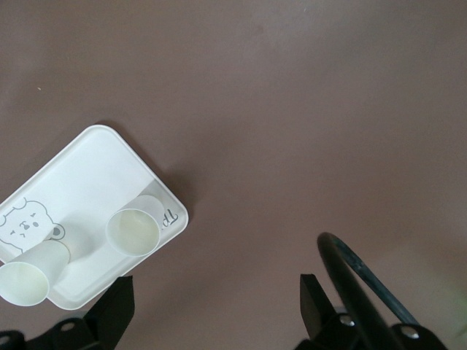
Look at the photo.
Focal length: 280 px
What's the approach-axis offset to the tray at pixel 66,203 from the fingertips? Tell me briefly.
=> Roughly 30.1 cm.
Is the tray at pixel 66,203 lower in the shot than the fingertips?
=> No.
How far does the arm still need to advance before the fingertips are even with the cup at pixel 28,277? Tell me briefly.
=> 23.8 cm ahead.
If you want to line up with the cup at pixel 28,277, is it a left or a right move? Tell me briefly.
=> My answer: left.
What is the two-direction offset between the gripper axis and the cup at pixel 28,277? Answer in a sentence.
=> Shift 29.1 cm left and 11.7 cm down.
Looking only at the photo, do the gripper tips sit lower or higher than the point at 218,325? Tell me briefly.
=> In the photo, the gripper tips appear higher than the point at 218,325.
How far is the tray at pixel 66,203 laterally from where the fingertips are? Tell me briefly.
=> Estimate: 26.5 cm left.
